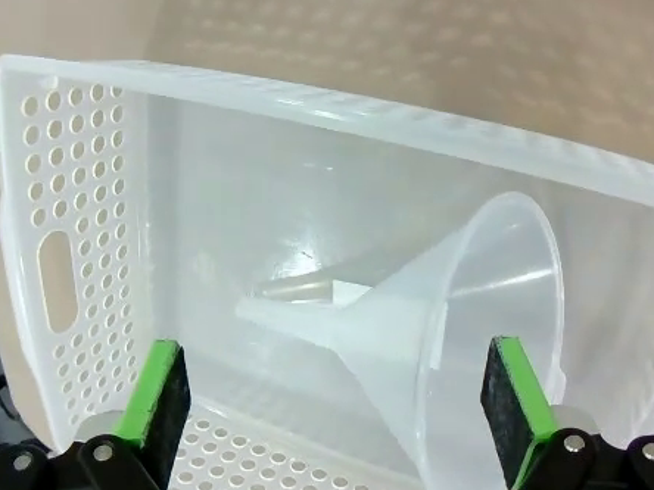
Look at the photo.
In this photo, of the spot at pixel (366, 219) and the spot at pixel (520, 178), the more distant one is the spot at pixel (366, 219).
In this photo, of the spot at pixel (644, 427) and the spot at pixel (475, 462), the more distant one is the spot at pixel (475, 462).
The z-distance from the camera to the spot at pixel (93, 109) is 0.211m.
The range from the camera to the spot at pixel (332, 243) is 0.226m.
